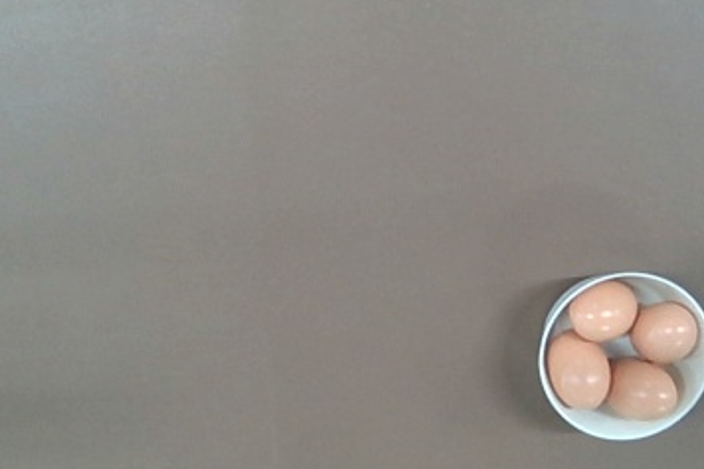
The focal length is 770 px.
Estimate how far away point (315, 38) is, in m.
0.526
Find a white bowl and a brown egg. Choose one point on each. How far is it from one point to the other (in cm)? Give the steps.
White bowl: at (602, 422), depth ≈ 53.1 cm
Brown egg: at (645, 392), depth ≈ 51.4 cm
Gap in the image plane ≈ 3.4 cm
Depth gap = 53.1 − 51.4 = 1.7 cm
Straight-line distance = √(gap in the image plane² + depth gap²) = √(3.4² + 1.7²) = 3.8 cm
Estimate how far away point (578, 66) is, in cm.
52.9
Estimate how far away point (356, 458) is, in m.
0.576
